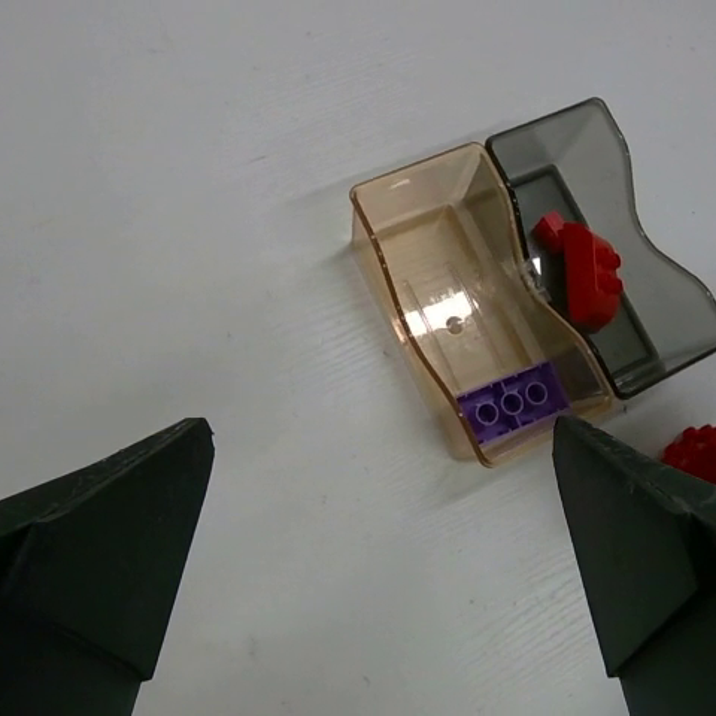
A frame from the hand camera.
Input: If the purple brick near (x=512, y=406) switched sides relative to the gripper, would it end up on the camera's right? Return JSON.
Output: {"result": "no"}
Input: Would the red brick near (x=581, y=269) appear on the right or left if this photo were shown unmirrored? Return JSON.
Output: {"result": "right"}
